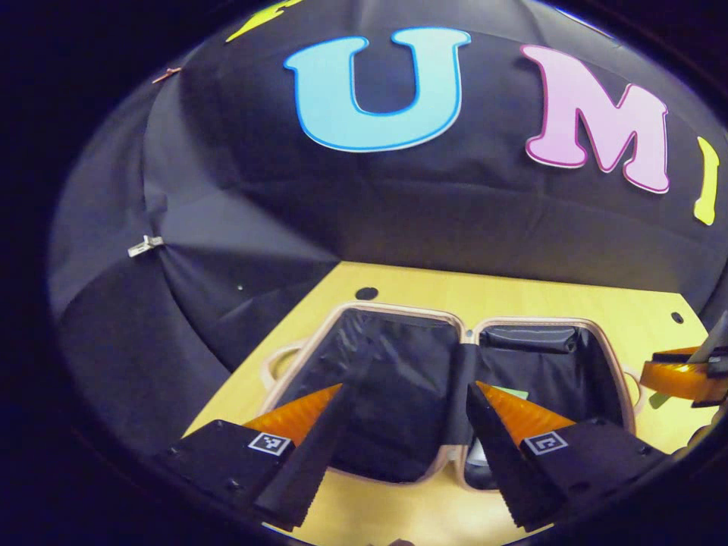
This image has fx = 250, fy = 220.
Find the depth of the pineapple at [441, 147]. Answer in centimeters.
There isn't a pineapple in this view.

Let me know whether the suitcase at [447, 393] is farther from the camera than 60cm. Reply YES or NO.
NO

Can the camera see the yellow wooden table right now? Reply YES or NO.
YES

